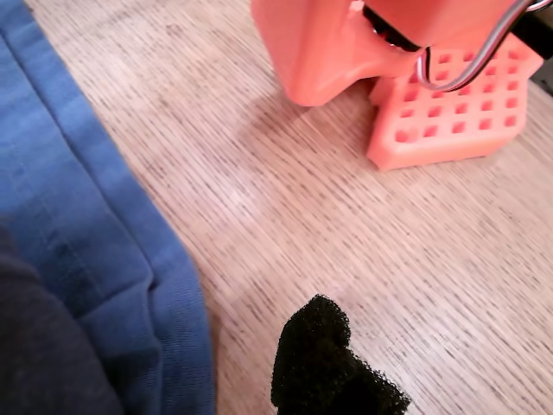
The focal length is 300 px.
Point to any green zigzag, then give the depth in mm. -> I don't see any green zigzag in this image.
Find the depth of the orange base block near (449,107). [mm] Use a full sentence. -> Judging by eye, the orange base block near (449,107) is 133 millimetres from the camera.
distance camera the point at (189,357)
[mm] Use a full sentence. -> The point at (189,357) sits 107 millimetres from the camera.
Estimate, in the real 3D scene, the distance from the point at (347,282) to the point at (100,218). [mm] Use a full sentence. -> The 3D distance between the point at (347,282) and the point at (100,218) comes to 106 millimetres.
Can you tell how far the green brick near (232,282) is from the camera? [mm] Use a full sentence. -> This photo doesn't show any green brick.
